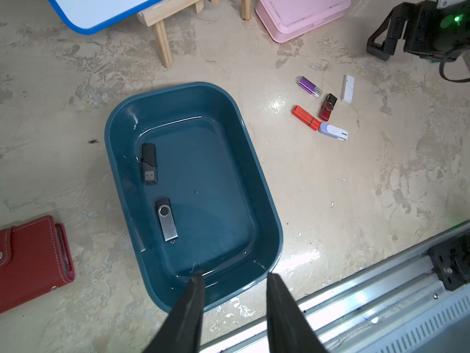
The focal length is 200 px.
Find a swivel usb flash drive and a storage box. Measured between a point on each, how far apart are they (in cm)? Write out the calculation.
Swivel usb flash drive: at (165, 220), depth ≈ 26.5 cm
Storage box: at (258, 183), depth ≈ 26.4 cm
Offset across the image ≈ 13.3 cm
Depth offset = 26.5 − 26.4 = 0.1 cm
Distance = √(offset across the image² + depth offset²) = √(13.3² + 0.1²) = 13.3 cm
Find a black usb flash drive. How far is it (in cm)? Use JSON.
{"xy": [149, 163], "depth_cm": 27.6}
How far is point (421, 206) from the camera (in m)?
0.386
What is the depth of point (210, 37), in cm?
35.0
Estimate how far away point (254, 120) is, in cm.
33.8
